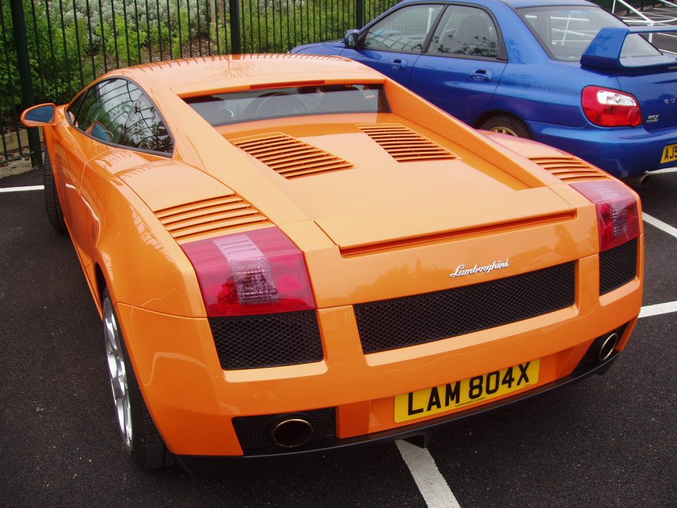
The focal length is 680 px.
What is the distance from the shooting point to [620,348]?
104 inches

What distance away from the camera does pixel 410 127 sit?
10.8ft

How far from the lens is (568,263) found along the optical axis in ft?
7.48

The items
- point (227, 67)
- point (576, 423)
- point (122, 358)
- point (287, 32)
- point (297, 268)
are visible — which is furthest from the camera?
point (287, 32)

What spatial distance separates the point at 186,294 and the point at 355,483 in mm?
1037

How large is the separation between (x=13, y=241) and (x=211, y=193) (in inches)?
125

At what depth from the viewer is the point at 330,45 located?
733 cm

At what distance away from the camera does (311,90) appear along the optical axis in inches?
132

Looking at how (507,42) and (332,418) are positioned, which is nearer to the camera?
(332,418)

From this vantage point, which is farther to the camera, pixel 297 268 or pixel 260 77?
pixel 260 77

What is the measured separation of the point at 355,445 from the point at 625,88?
375 centimetres

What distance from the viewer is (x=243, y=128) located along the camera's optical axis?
9.96ft

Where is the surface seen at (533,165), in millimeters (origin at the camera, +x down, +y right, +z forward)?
(-348, 771, 2688)

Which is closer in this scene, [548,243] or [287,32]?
[548,243]

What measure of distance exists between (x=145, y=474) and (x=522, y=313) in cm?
149

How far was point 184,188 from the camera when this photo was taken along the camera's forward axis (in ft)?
7.79

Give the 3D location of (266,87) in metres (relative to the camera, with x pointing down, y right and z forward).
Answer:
(-0.79, -0.34, 3.22)

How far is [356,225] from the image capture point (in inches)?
81.7

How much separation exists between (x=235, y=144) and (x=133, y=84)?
0.82 m

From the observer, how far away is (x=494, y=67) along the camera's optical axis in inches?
214

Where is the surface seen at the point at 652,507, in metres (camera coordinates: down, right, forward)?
(0.87, 1.07, 2.33)

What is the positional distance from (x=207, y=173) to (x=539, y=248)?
1.19 meters

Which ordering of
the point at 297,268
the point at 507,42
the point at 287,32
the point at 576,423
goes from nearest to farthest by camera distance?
1. the point at 297,268
2. the point at 576,423
3. the point at 507,42
4. the point at 287,32
